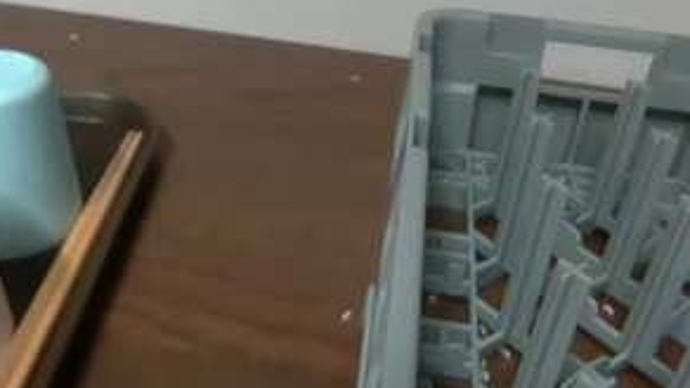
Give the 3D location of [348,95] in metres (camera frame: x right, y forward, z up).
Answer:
(0.001, 0.558, 0.071)

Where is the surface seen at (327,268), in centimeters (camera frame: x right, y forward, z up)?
(-1.0, 39.3, -3.8)

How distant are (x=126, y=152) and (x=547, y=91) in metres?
0.25

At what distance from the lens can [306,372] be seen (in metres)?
0.33

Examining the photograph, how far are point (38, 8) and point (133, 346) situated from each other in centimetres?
41.9

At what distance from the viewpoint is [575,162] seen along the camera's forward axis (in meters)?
0.46

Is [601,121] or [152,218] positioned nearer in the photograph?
[152,218]

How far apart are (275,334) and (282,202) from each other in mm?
106

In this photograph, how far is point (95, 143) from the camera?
463 millimetres

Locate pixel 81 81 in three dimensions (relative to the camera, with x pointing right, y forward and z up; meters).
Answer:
(-0.189, 0.536, 0.080)

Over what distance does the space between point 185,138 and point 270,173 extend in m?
0.07

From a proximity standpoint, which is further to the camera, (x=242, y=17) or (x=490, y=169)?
(x=242, y=17)

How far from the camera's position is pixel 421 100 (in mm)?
320

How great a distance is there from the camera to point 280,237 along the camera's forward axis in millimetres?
412

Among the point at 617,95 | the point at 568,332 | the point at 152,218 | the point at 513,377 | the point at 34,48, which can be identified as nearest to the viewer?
the point at 568,332

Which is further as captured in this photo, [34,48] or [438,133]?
[34,48]

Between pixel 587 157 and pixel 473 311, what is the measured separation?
5.93 inches

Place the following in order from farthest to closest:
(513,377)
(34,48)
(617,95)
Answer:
(34,48) > (617,95) > (513,377)

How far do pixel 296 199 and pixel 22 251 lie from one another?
0.501 feet

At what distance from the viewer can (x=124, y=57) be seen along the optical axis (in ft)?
1.89

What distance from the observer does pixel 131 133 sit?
0.46 m

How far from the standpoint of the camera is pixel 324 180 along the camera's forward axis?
462mm

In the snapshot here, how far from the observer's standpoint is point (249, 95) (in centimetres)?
54.3
